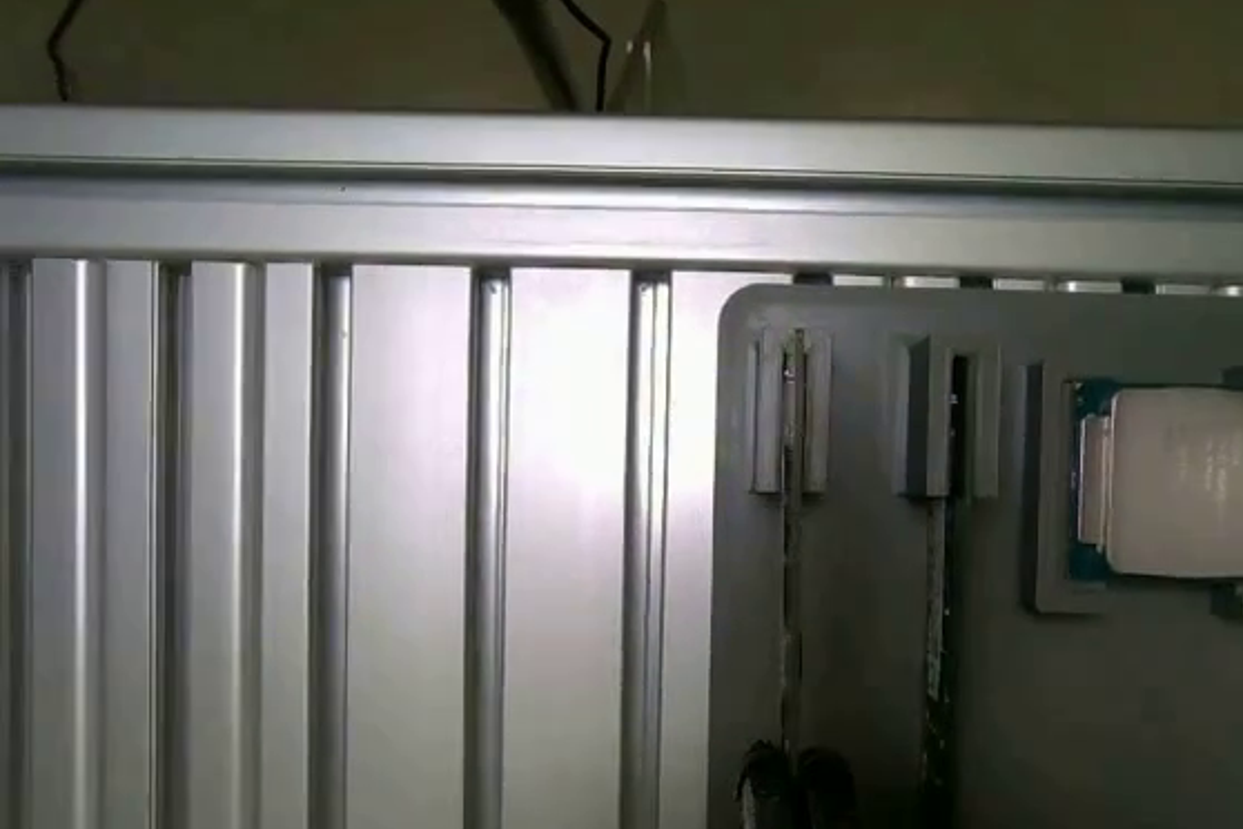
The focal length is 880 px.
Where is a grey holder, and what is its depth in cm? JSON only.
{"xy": [869, 712], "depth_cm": 20.7}
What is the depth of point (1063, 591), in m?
0.198
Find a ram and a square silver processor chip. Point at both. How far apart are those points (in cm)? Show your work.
Ram: at (791, 620), depth ≈ 20.3 cm
Square silver processor chip: at (1186, 482), depth ≈ 19.3 cm
Offset in the image plane ≈ 9.2 cm
Depth offset = 20.3 − 19.3 = 1.0 cm
Total distance = √(offset in the image plane² + depth offset²) = √(9.2² + 1.0²) = 9.3 cm
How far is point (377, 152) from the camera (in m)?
0.213
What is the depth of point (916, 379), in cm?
19.6
